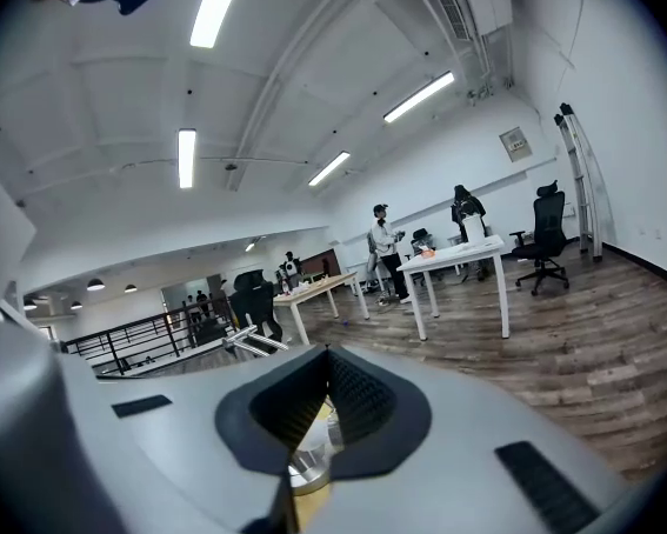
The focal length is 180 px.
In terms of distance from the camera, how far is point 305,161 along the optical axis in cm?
373.3

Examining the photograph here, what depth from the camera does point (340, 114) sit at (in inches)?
101.02

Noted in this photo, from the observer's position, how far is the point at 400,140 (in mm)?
3499

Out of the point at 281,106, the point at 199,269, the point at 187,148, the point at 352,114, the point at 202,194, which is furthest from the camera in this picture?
the point at 199,269

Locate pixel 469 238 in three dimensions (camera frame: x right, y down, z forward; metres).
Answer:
(1.183, -0.235, 1.318)

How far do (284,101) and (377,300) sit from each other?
3.69 metres

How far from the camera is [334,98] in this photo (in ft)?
7.14

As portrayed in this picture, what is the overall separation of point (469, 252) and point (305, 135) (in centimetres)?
340.1

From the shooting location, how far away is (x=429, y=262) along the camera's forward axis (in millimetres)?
1384

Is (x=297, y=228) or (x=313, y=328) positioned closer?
(x=313, y=328)

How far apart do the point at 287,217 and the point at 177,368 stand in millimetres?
4319

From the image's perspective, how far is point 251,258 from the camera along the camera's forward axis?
533.5 cm

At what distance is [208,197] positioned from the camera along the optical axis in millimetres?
3416

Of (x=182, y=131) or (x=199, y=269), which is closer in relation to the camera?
(x=182, y=131)

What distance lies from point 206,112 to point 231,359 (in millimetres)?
3848

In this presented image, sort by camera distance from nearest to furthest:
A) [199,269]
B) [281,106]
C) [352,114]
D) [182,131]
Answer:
1. [182,131]
2. [281,106]
3. [352,114]
4. [199,269]

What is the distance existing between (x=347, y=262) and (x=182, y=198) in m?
4.75

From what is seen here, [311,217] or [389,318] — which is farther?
[311,217]

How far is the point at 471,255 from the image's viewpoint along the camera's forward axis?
1129 millimetres

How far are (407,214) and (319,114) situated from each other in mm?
2835

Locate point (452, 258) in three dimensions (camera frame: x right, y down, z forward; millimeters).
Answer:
(929, -60, 1248)

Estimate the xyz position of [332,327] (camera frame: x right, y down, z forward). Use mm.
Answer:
(-15, 969, 2767)

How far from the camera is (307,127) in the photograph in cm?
272.5
